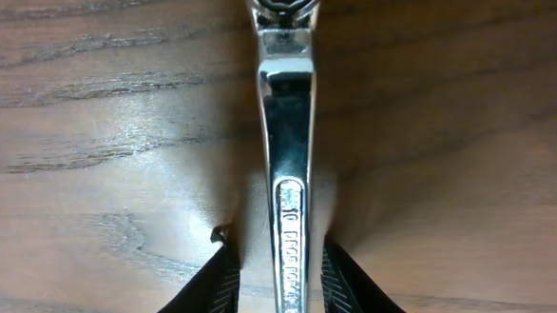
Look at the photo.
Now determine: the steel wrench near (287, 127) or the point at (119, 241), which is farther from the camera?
Between the steel wrench near (287, 127) and the point at (119, 241), the more distant from the lens is the point at (119, 241).
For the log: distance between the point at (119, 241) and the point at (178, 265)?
The vector from the point at (119, 241) to the point at (178, 265) has a length of 1.9 centimeters.
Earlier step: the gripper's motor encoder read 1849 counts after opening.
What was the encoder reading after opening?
The encoder read 1849 counts after opening.
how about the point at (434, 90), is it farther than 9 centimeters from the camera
Nope
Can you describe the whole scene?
A polished metal wrench with raised lettering on its handle runs from the top of the view to the bottom, on a brown wood-grain surface. Two dark gripper fingers reach in from the bottom edge, one on each side of the handle. Soft shadows fall on the wood around the tool.
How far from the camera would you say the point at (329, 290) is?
The depth of the point at (329, 290) is 9.2 centimeters.
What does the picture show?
A shiny metal wrench lies on a dark wooden surface between two black gripper fingertips.
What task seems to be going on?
The gripper seems to be lining up to grasp a shiny metal wrench, or has just let go of it.
